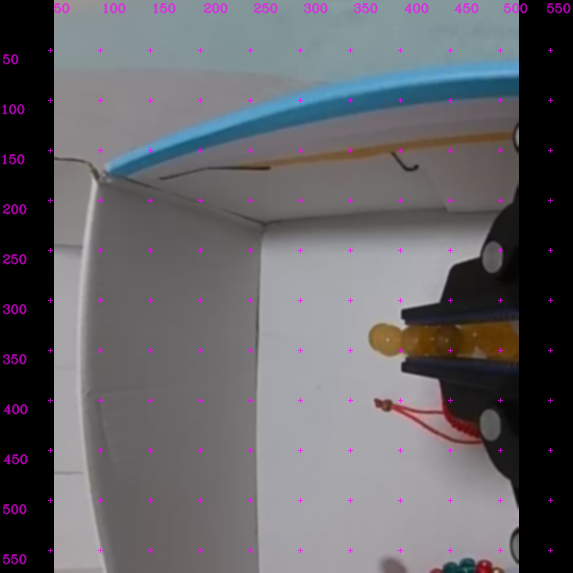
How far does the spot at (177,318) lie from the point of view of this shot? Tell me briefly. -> I'd estimate 19.2 centimeters.
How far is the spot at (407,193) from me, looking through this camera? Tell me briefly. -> I'd say 17.5 centimeters.
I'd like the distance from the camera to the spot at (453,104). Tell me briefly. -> Roughly 9.0 centimeters from the viewpoint.
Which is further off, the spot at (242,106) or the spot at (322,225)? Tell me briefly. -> The spot at (242,106) is further.
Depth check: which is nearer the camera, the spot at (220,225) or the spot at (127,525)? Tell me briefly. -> The spot at (127,525), I think.
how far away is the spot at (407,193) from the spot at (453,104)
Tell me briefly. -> Estimated: 8.6 centimeters.
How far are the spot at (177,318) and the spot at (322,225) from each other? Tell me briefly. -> roughly 9.8 centimeters
